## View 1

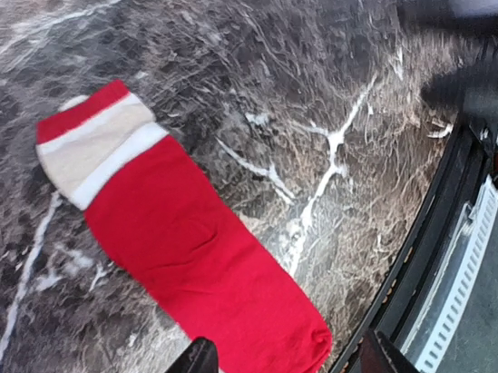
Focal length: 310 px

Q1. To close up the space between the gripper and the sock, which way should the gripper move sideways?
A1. Left.

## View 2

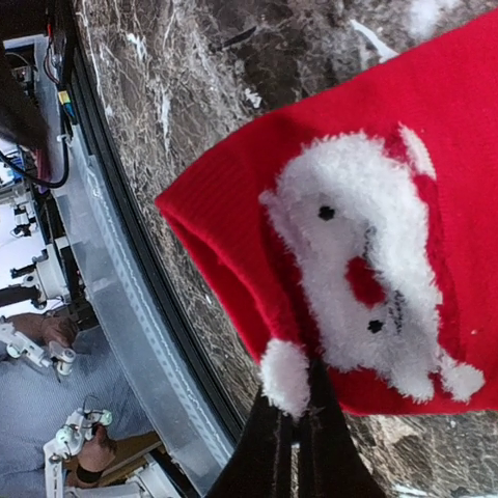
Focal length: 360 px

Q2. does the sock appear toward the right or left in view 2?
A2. Right.

